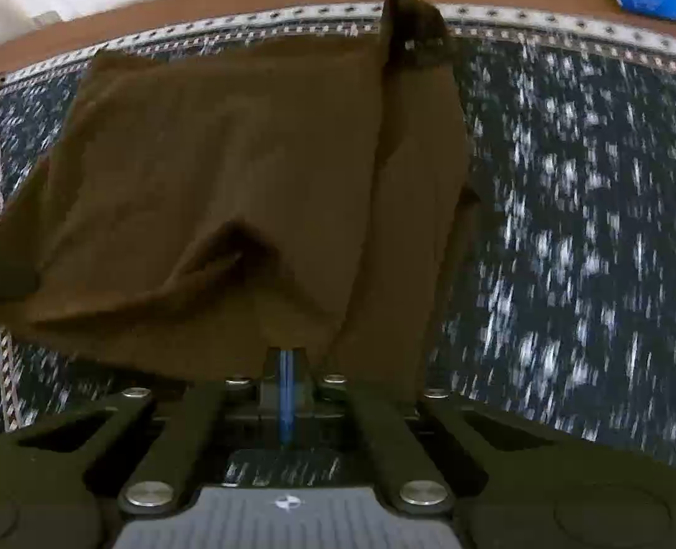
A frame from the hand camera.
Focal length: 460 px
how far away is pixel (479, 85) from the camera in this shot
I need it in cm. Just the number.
25.2
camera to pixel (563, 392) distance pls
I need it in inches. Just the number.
6.4
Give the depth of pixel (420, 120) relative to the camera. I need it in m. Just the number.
0.232
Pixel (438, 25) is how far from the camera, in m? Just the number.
0.266
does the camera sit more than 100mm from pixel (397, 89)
Yes.
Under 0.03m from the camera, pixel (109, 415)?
No.
